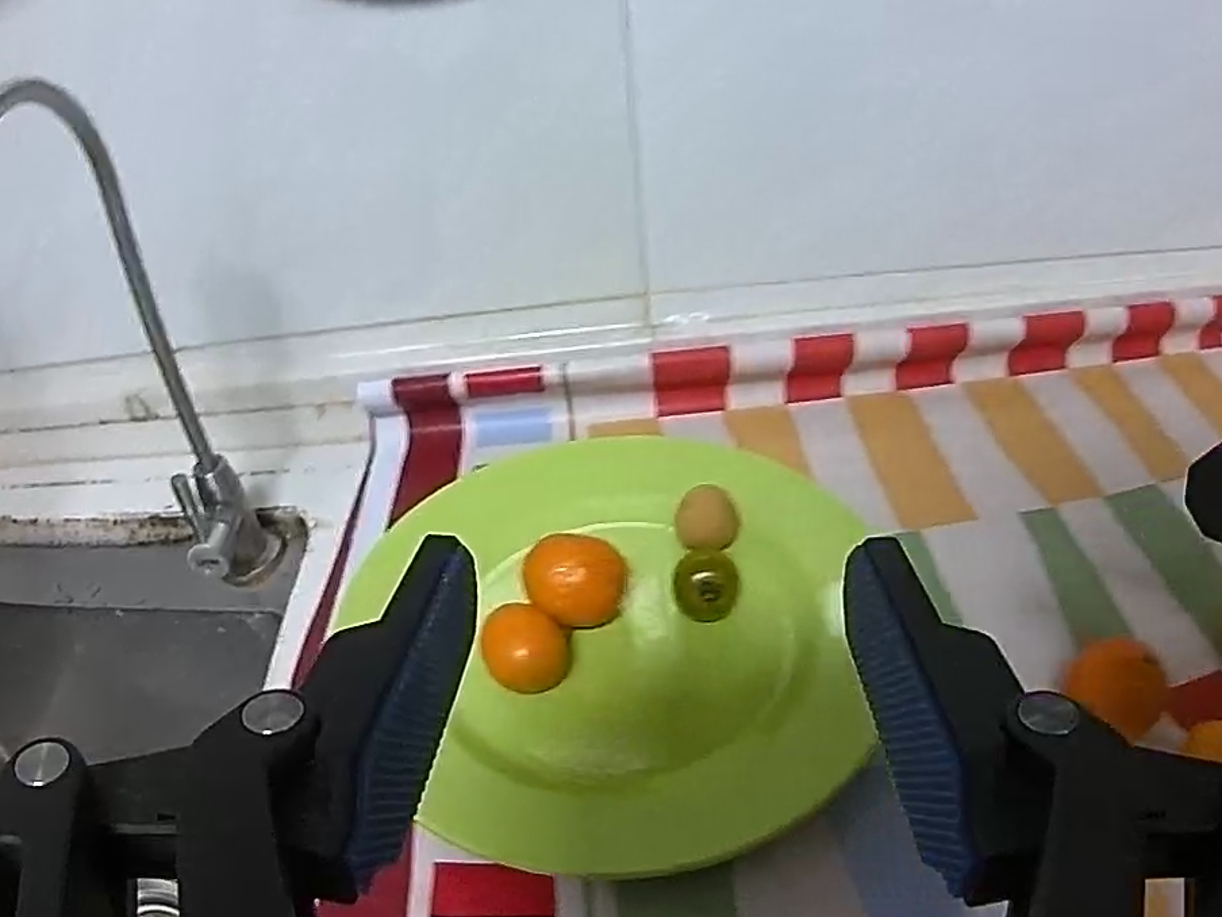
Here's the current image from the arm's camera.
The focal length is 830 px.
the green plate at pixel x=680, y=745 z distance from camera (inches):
10.4
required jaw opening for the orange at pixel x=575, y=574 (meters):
0.039
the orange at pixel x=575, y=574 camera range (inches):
11.8
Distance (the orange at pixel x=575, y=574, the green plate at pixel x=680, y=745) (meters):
0.075
